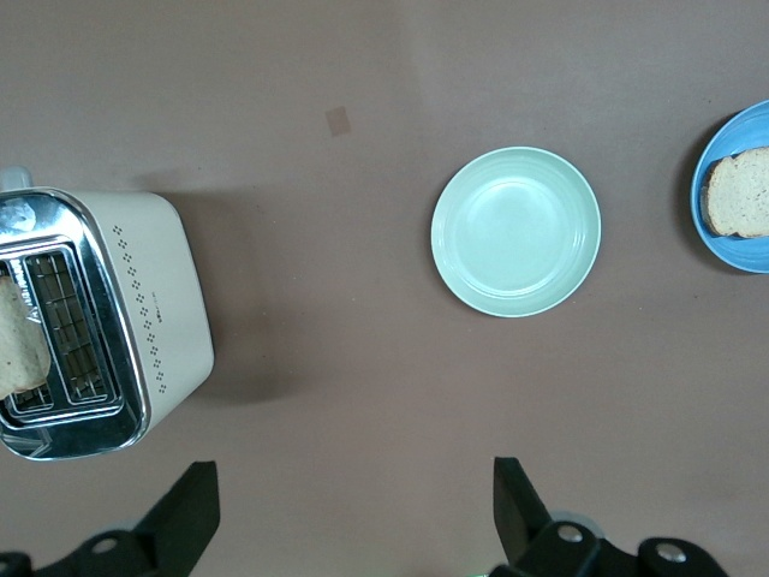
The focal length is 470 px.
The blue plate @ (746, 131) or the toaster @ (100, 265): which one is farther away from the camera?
blue plate
